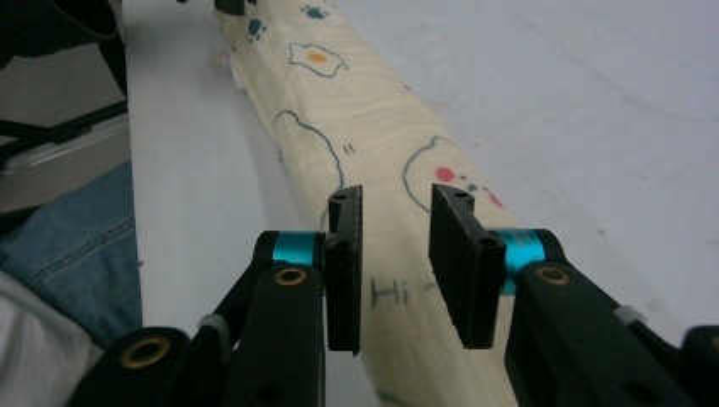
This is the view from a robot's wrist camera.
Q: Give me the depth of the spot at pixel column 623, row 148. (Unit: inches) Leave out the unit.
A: 6.6
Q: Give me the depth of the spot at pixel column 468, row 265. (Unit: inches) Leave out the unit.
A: 2.9
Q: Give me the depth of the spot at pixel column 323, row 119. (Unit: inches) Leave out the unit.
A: 7.2
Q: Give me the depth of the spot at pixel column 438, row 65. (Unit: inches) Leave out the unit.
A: 8.7
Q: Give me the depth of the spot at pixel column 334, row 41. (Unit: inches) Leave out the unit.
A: 9.0
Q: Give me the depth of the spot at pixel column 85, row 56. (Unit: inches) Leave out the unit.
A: 56.7
